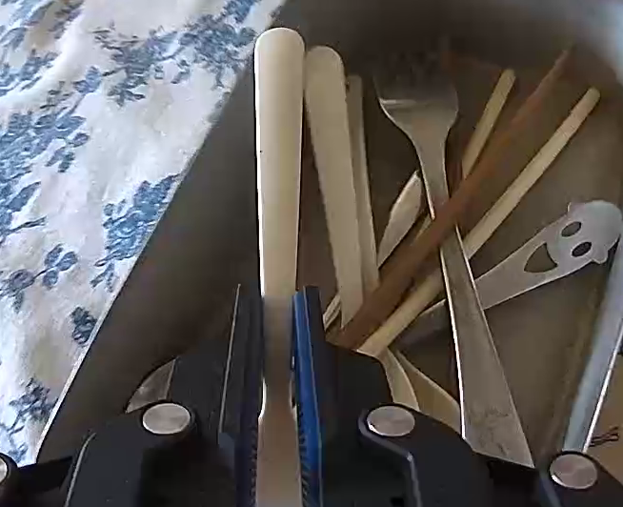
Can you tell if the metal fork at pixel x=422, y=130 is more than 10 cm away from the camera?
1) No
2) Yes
2
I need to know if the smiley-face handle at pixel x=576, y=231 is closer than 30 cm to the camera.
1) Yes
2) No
1
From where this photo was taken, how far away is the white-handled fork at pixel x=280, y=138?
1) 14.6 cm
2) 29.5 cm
1
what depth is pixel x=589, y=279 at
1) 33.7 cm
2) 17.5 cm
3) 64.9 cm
2
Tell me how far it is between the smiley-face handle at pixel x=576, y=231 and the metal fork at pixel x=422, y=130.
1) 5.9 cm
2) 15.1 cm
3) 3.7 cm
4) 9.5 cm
1
